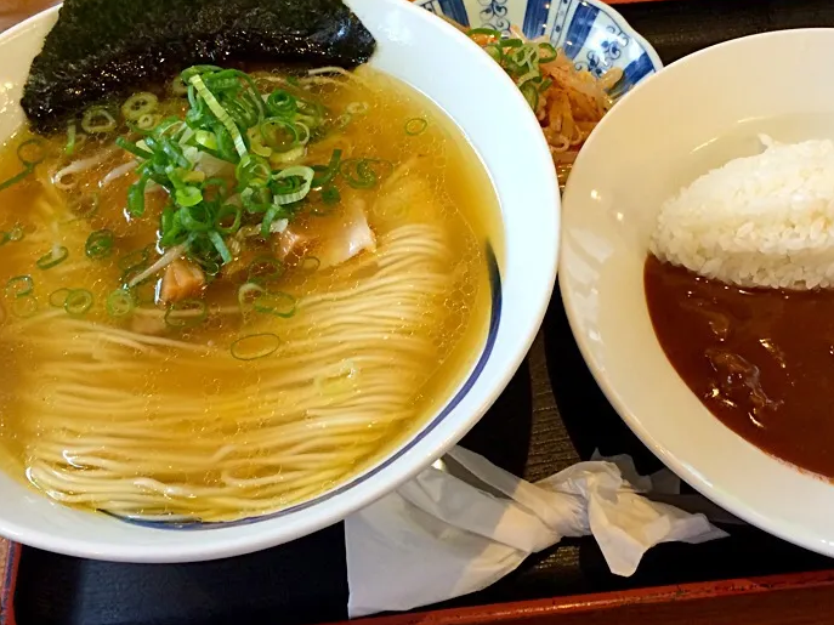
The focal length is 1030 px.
Could you tell me how long the white tissue paper located at (x=500, y=528) is in the real world? A rough figure will do. -> At full length, the white tissue paper located at (x=500, y=528) measures close to 10 centimeters.
The small side dish located at (x=552, y=51) is how far from the camera? A rough figure will do. -> The z-distance from the camera to the small side dish located at (x=552, y=51) is 41 centimeters.
From this vantage point, how far off is the white tissue paper located at (x=500, y=528)? A rough figure will do. -> Seen from the camera, the white tissue paper located at (x=500, y=528) lies at a depth of 30 centimeters.
How far is the blue and white patterned dish located at (x=554, y=22) from me, looking through this camera? A rough figure will do. -> Looking through the camera, the blue and white patterned dish located at (x=554, y=22) is about 44 centimeters away.
